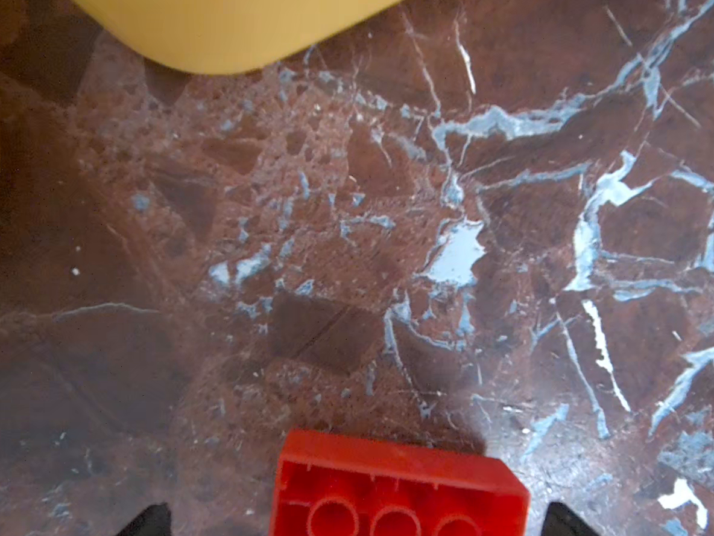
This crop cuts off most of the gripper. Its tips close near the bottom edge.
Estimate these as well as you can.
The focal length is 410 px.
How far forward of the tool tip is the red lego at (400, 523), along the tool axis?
0.010 metres

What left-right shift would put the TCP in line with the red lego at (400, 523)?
0.013 metres right

